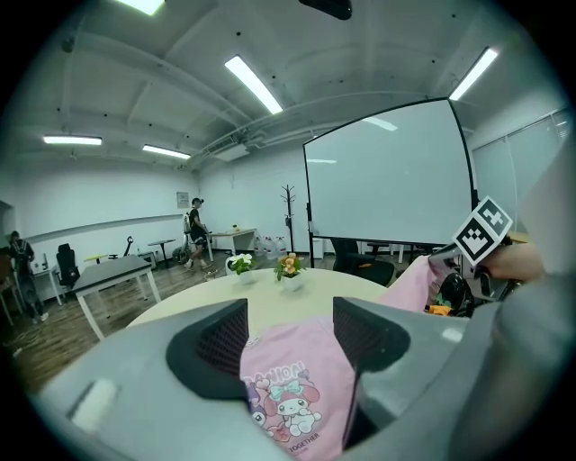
Prompt: What is the distance between the camera and the surface at <184, 212>?
Response: 13.0 feet

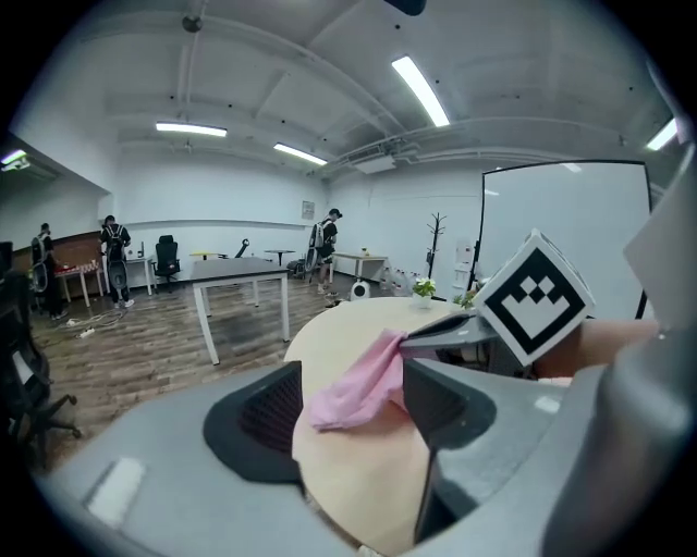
Prompt: What is the distance between the camera and the surface at <237, 237>?
Response: 11.7 feet

